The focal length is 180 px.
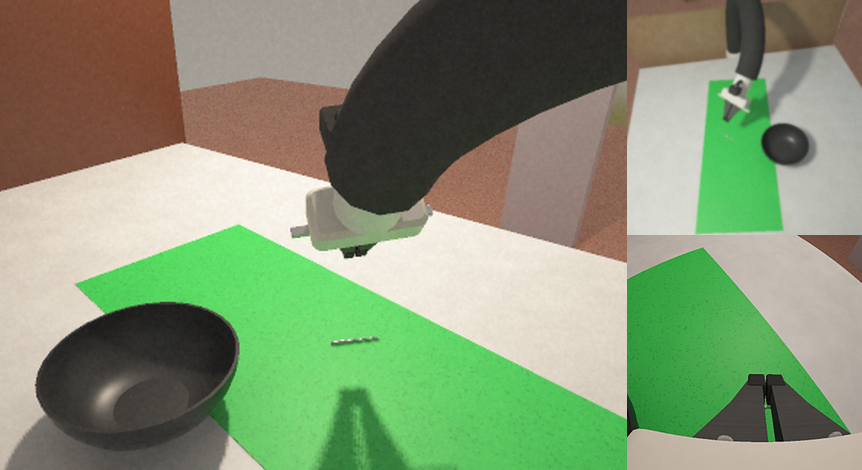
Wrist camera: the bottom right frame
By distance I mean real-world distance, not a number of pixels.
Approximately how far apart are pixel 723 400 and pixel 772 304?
17.9 centimetres

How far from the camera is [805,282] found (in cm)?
33.3

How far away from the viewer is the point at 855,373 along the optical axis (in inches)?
10.20

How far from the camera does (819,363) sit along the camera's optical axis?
26.2 cm

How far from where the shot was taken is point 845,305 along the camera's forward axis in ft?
1.044

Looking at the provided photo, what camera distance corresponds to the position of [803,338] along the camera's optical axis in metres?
0.277

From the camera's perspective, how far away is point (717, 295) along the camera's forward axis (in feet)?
0.977

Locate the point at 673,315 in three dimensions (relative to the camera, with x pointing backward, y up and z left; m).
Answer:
(-0.275, 0.059, 0.116)

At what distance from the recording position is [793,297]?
1.023 feet

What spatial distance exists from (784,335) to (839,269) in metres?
0.264

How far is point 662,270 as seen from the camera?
0.318 m

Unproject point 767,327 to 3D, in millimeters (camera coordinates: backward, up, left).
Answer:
(-278, 38, -35)

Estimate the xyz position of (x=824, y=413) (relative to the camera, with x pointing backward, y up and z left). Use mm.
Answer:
(-229, -88, -113)

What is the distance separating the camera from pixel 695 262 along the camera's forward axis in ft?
1.089

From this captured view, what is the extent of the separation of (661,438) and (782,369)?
22.4cm
